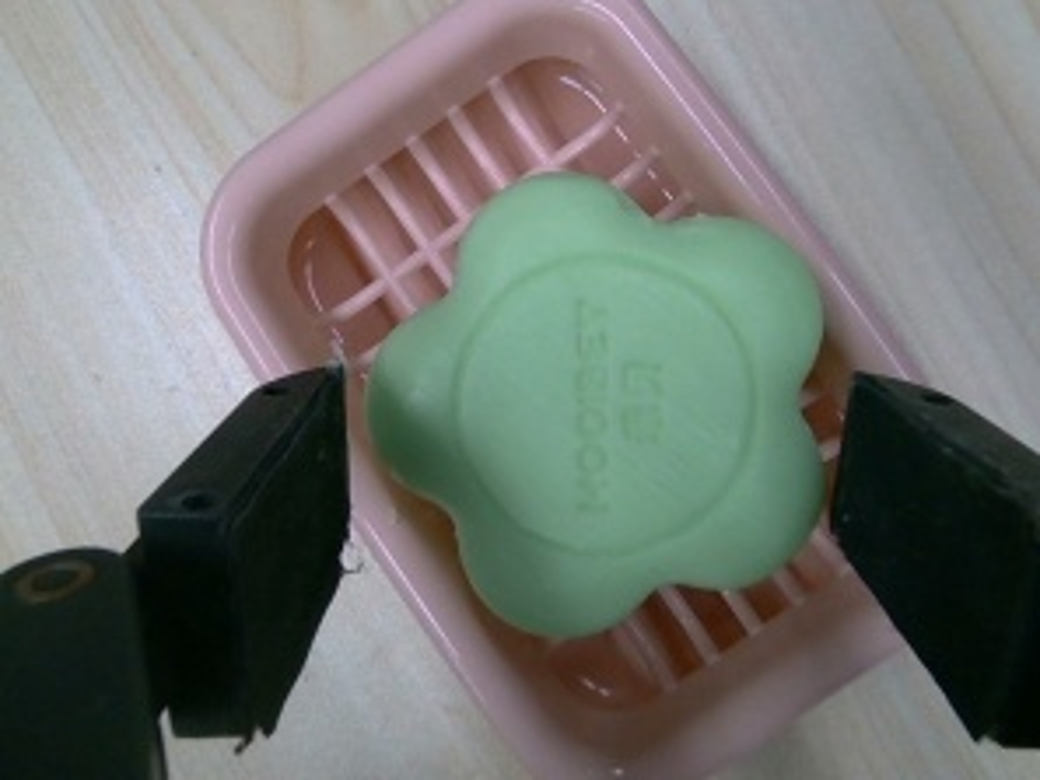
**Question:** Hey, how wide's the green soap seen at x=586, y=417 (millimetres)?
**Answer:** Somewhere near 57 millimetres.

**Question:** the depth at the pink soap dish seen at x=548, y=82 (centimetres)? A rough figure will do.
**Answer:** 13 centimetres, roughly.

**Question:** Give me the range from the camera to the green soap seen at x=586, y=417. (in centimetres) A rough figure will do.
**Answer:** 10 centimetres from the camera.

